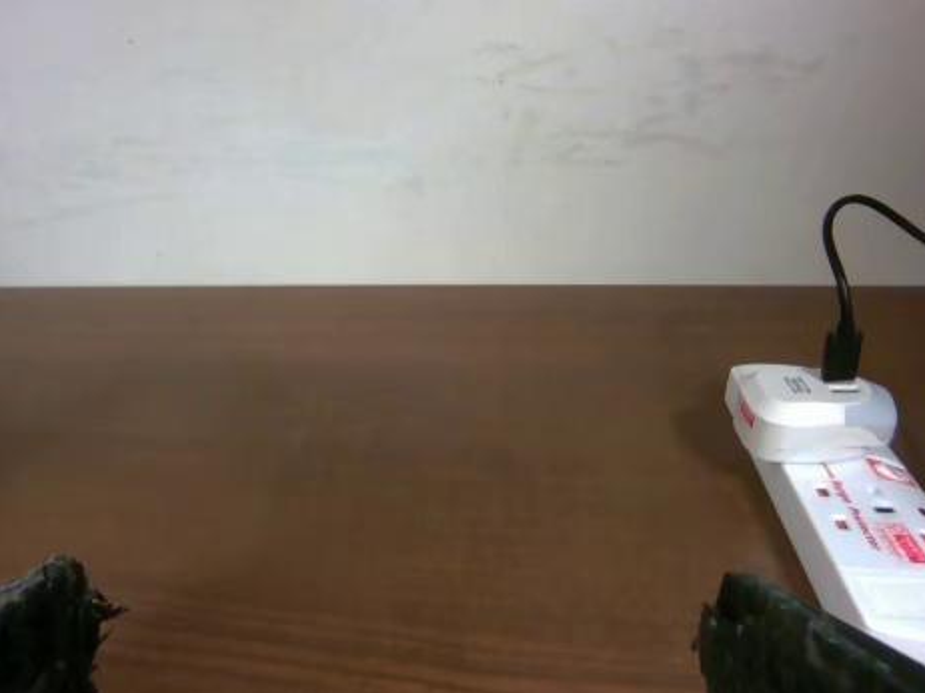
Along the direction of approach, how far does the black plug at column 841, row 353 lie ahead of the tips? In inches, please.
9.2 in
How far laterally do the gripper fingers have to travel to be aligned with the black plug at column 841, row 353? In inches, please.
Right: 8.8 in
